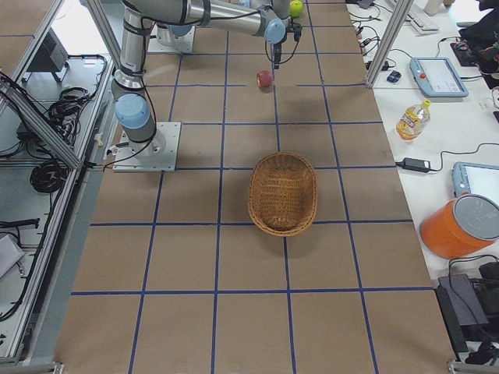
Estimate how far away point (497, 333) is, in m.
0.876
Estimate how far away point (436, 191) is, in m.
1.211
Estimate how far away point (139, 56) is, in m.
0.995
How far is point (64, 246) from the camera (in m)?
1.856
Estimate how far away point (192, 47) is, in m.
1.562
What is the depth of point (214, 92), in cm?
139.8
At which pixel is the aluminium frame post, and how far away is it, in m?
(397, 15), 1.104 m
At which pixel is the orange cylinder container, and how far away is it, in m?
(459, 226), 0.919 m
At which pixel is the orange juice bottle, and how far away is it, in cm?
(414, 118), 124.0 cm
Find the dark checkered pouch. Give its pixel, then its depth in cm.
(394, 76), 151.7 cm
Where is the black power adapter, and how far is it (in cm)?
(422, 166), 125.3 cm
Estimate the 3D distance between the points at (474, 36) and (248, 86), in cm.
153.9
